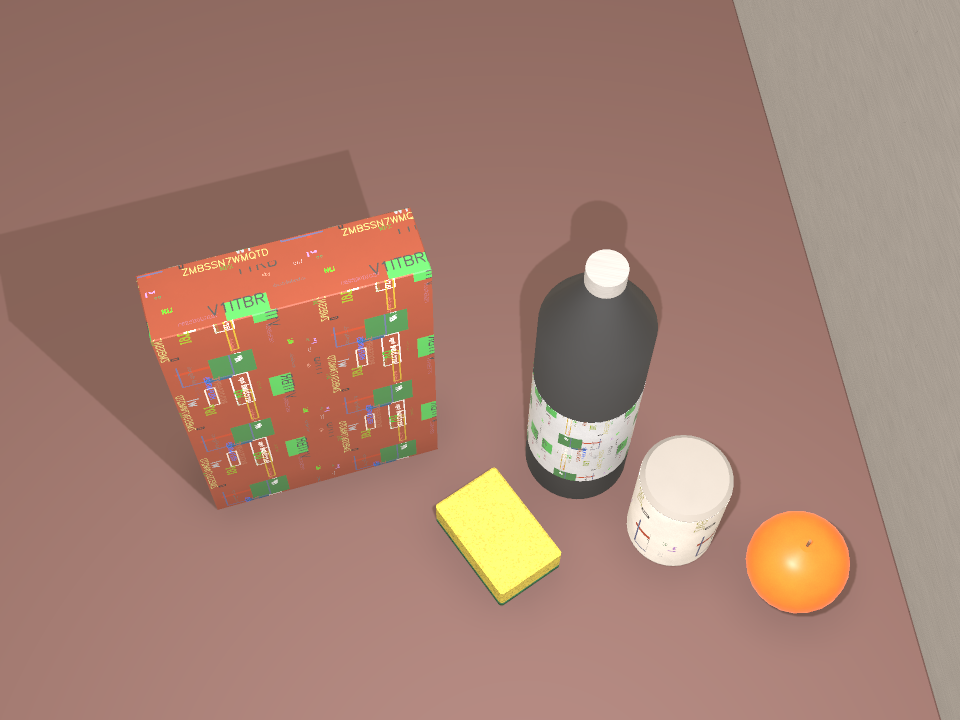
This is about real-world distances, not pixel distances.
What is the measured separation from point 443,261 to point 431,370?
0.246m

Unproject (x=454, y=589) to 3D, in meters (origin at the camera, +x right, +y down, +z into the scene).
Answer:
(-0.021, 0.191, 1.215)

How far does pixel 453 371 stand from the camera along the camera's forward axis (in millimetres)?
1308

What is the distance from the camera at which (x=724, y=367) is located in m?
1.313

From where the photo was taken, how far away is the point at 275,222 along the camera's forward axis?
1.379 meters

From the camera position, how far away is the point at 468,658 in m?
1.188

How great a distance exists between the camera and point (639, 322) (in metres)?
1.038

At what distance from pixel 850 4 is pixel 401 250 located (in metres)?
1.036

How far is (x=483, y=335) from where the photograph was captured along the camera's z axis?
4.349 ft

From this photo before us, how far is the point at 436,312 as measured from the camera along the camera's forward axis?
4.383ft

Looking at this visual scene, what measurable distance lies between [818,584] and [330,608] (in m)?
0.395

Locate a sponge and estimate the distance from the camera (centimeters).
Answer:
(498, 536), 120.2 centimeters

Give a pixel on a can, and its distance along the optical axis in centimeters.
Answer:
[679, 499], 113.6 centimeters

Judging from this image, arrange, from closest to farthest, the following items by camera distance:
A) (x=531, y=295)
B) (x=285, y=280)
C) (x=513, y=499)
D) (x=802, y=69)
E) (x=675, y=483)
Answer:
1. (x=285, y=280)
2. (x=675, y=483)
3. (x=513, y=499)
4. (x=531, y=295)
5. (x=802, y=69)

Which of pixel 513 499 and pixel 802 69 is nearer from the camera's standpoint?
pixel 513 499

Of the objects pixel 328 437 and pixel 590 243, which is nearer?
pixel 328 437

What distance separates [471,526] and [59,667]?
352 mm

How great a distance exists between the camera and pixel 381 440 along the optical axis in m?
1.221

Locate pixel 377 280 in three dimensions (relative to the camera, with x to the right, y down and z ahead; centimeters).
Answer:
(-7.0, -5.4, 99.8)
